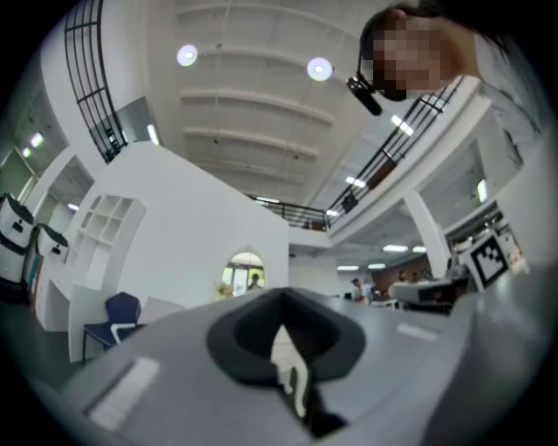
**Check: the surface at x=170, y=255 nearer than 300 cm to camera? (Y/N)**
Y

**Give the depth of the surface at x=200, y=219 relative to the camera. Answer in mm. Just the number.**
1471

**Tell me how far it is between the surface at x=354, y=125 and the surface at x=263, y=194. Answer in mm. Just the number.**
5302

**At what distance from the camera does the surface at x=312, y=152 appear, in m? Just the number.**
5.009

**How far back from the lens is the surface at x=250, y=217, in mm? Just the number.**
1665

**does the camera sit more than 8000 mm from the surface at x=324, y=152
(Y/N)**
N

